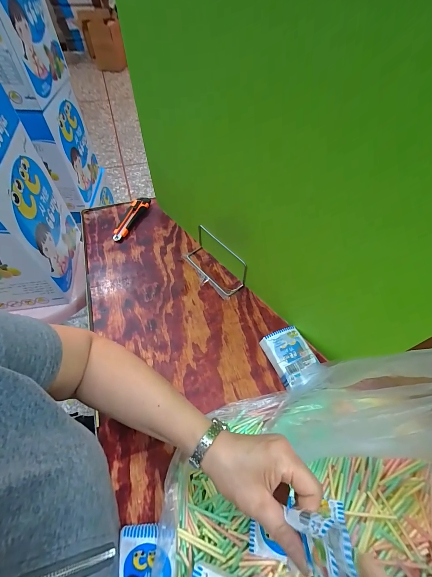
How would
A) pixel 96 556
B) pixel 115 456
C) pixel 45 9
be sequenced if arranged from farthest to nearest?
pixel 45 9 → pixel 115 456 → pixel 96 556

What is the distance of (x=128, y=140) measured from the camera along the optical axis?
2.023 m

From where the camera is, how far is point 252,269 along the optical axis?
76.6cm

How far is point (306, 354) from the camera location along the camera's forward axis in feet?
1.506

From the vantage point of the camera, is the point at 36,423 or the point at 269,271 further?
the point at 269,271

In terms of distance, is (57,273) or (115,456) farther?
(57,273)

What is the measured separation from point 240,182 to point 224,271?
19.8 cm

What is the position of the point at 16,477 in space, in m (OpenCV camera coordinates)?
(-0.133, 0.125, 0.172)

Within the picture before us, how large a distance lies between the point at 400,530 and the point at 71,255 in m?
0.938

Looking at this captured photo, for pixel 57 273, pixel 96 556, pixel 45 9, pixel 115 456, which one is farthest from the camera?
pixel 45 9

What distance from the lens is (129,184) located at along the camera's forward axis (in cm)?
176.2

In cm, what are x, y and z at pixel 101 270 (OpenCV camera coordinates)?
(-25.8, -4.1, 58.3)

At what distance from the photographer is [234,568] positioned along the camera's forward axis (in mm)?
293

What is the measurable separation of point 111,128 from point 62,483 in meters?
2.591

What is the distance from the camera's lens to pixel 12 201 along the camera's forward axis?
1.803 ft

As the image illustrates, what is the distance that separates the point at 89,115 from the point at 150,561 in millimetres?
2874

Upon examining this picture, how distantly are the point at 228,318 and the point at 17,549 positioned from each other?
40.7 cm

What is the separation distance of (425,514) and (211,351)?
1.115 ft

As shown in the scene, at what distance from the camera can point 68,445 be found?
0.213 metres

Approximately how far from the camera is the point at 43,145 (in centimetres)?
84.6

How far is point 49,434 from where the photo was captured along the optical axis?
0.680 ft

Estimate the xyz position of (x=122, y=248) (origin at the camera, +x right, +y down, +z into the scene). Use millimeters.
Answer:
(-224, -96, 621)

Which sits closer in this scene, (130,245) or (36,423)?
(36,423)
